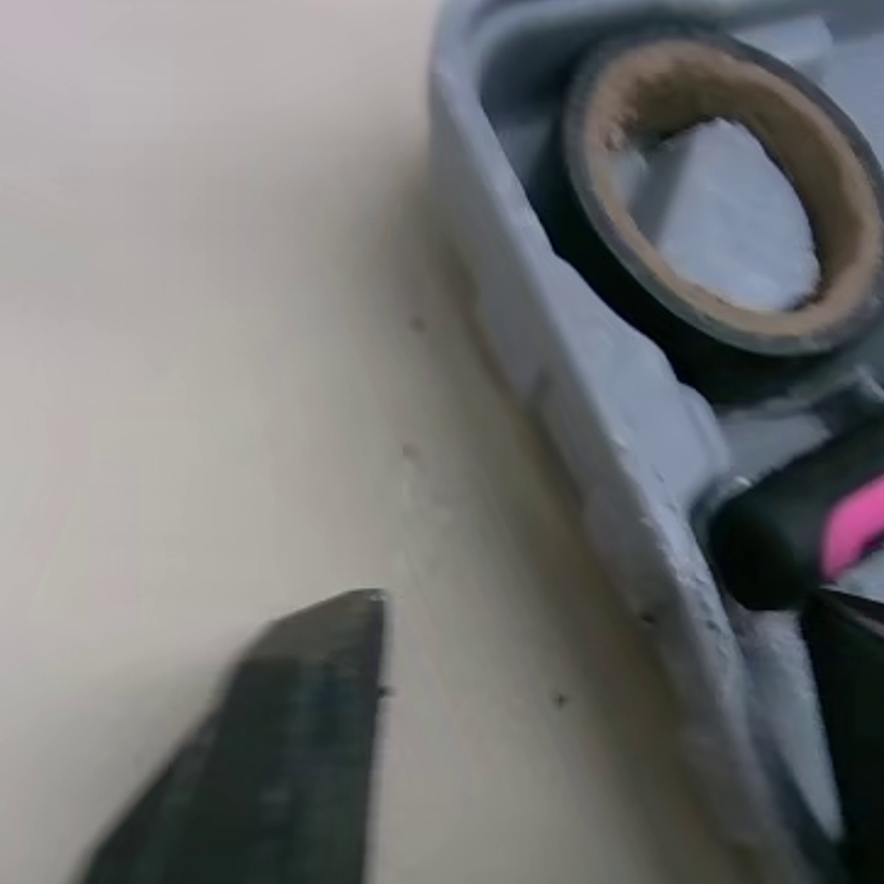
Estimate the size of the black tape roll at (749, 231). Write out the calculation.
Physical size ~ 4.2 cm
Edges: (583, 61), (855, 341)
Apparent size = sqrt((855 - 583)**2 + (341 - 61)**2) = 390 px
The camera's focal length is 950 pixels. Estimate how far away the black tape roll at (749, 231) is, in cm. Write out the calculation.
Distance = focal length * physical size / apparent size = 950 * 4.2 / 390 = 10.2 cm
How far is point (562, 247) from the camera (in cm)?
10.1
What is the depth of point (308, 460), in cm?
10.4
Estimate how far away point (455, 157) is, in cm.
9.8
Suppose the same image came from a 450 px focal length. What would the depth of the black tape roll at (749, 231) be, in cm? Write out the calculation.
Distance = focal length * physical size / apparent size = 450 * 4.2 / 390 = 4.8 cm
